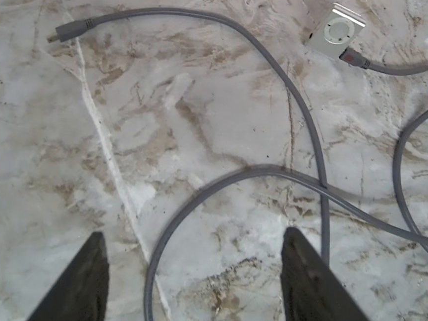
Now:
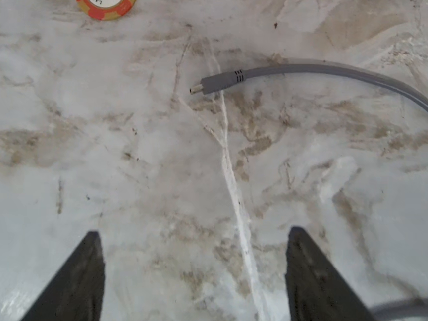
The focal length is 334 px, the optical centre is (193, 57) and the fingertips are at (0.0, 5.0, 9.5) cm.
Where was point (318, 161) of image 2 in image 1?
[161, 80]
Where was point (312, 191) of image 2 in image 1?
[158, 103]
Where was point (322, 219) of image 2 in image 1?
[168, 122]
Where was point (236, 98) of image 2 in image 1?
[90, 42]
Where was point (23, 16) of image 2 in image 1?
out of view
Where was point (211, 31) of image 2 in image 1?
out of view
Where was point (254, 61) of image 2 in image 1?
[102, 11]
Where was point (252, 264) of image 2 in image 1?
[116, 167]
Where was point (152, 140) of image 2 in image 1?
[17, 85]
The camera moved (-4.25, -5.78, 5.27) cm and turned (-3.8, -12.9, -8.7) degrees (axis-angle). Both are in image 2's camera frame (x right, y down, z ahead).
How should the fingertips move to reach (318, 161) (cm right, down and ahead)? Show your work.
Match in image 1: (161, 80)
Lens distortion: small
Corrected for the turn = (161, 80) rotated by (3.8, 12.9, 8.7) degrees = (235, 58)
Disparity in y = 58 - 161 = -103 px
Pixels from centre = 58 - 57 = 1 px
Depth = (focal length * move down - pixels from centre * move ahead) / disparity = (334 * (-5.78) - 1 * 5.27) / (-103) = (-1930.52 - 5.27) / (-103) = -1935.79 / (-103) = 18.8 cm
Right of the camera ~ 7.0 cm
Down from the camera ~ 5.4 cm
From the fingertips = (right, down, depth) - fingertips = (7.0, 5.4, 18.8) - (0.0, 5.0, 9.5) = (7.0, 0.4, 9.3) cm
Would the fingertips close on that exact spot? no
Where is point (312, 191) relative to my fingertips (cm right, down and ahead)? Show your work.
Match in image 1: (158, 103)
Lens distortion: small
Corrected for the turn = (158, 103) rotated by (3.8, 12.9, 8.7) degrees = (228, 81)
Disparity in y = 81 - 191 = -110 px
Pixels from centre = 81 - 57 = 24 px
Depth = (focal length * move down - pixels from centre * move ahead) / disparity = (334 * (-5.78) - 24 * 5.27) / (-110) = (-1930.52 - 126.48) / (-110) = -2057 / (-110) = 18.7 cm
Right of the camera ~ 6.7 cm
Down from the camera ~ 7.0 cm
From the fingertips = (right, down, depth) - fingertips = (6.7, 7.0, 18.7) - (0.0, 5.0, 9.5) = (6.7, 2.0, 9.2) cm
Would the fingertips close on that exact spot? no
